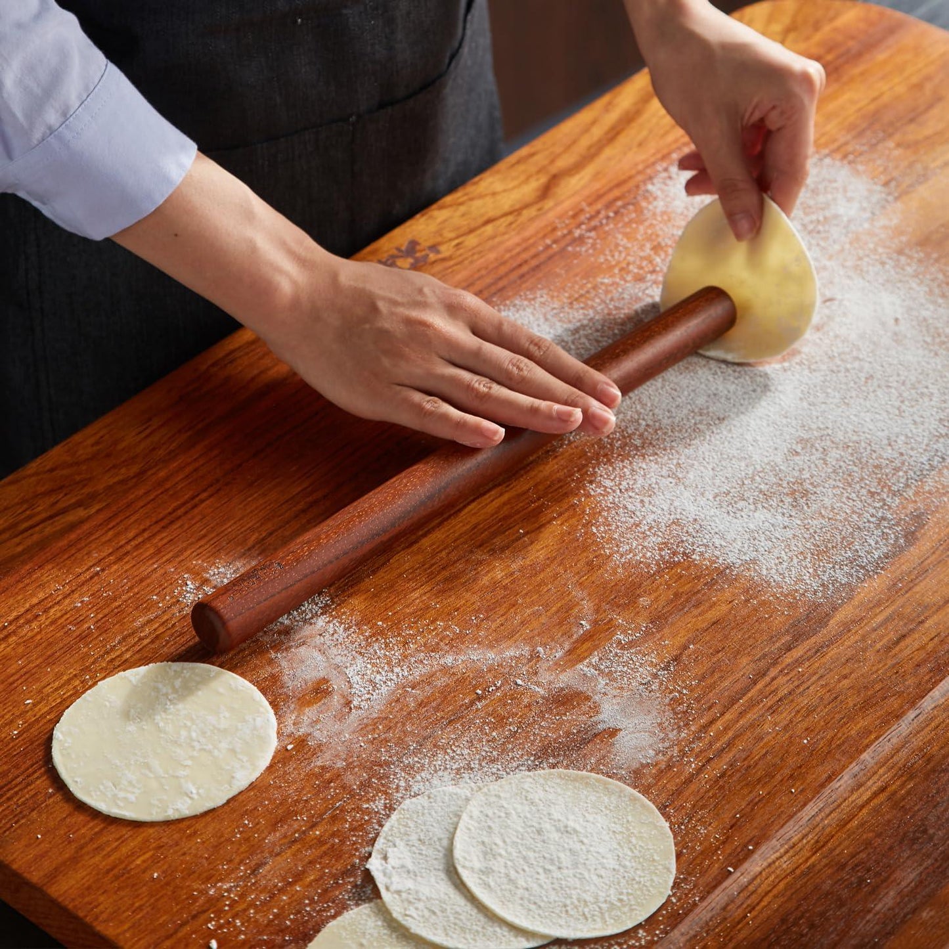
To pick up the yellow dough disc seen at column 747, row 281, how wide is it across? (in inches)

Around 2.9 inches, I'd say.

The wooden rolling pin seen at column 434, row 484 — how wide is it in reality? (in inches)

0.9 inches

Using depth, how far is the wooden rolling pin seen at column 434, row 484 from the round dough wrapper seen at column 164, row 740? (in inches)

Just about 6.0 inches.

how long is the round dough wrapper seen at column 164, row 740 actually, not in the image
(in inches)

I'd say 3.3 inches.

